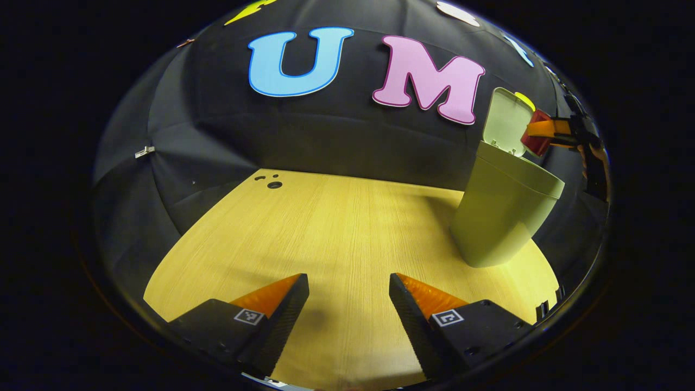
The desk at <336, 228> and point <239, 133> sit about 0.524 meters from each other.
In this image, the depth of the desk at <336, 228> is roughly 0.422 meters.
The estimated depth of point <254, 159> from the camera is 0.606 meters.
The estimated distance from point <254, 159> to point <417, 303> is 0.713 meters.
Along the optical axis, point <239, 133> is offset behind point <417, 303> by 0.415 meters.
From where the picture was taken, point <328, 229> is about 0.417 meters away.
